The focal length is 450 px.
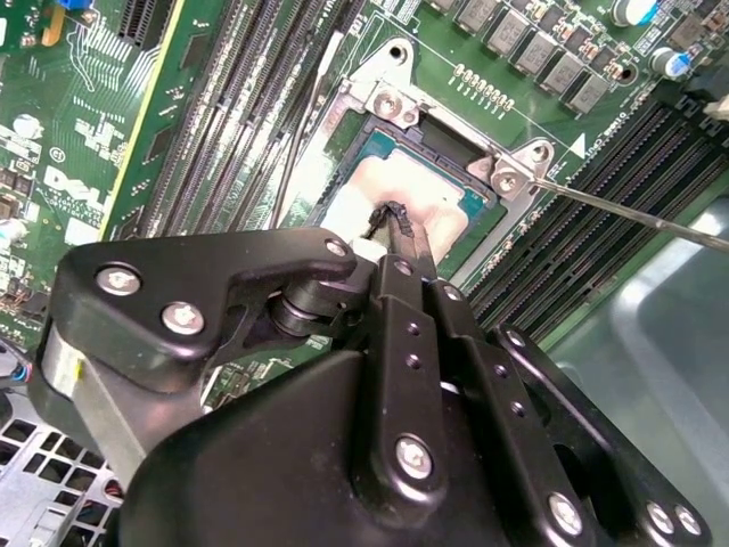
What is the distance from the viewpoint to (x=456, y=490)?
0.234 feet

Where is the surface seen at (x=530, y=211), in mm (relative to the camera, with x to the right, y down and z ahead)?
(59, -21, 159)

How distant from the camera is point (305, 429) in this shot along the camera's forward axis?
0.225ft

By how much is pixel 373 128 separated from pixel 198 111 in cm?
5.5

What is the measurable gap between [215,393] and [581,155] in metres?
0.18

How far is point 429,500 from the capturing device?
6.1 centimetres

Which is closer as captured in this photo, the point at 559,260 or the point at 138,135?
the point at 138,135

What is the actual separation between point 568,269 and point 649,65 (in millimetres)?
70

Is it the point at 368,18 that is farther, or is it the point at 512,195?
the point at 512,195

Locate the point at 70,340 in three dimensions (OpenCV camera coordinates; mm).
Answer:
(-46, 11, 71)

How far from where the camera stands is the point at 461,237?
0.16m

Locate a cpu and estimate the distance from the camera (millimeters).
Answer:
(439, 204), 153 millimeters

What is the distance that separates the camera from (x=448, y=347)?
0.11 m

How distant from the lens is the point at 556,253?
163 millimetres

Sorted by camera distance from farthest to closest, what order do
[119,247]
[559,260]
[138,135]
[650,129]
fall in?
[559,260], [650,129], [138,135], [119,247]

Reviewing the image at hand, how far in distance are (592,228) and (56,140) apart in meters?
0.19

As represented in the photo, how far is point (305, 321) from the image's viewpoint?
0.11m

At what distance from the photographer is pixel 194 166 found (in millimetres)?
152
